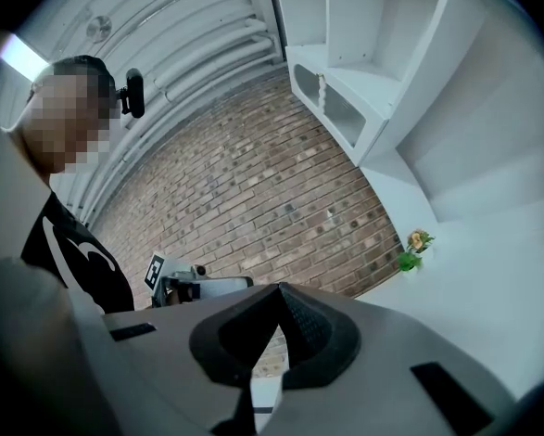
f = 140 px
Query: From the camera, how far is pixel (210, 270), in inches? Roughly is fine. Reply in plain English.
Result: The camera sees pixel (210, 270) at a depth of 31 inches.
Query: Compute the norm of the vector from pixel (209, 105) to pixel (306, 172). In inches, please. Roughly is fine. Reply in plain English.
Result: A straight line from pixel (209, 105) to pixel (306, 172) would be 45 inches long.
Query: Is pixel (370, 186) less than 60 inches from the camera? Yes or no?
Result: Yes
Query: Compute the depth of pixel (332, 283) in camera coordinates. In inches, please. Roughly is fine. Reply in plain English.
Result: The range from the camera to pixel (332, 283) is 25 inches.
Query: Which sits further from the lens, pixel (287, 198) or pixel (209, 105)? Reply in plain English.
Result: As for pixel (209, 105) and pixel (287, 198), the farther away is pixel (209, 105).
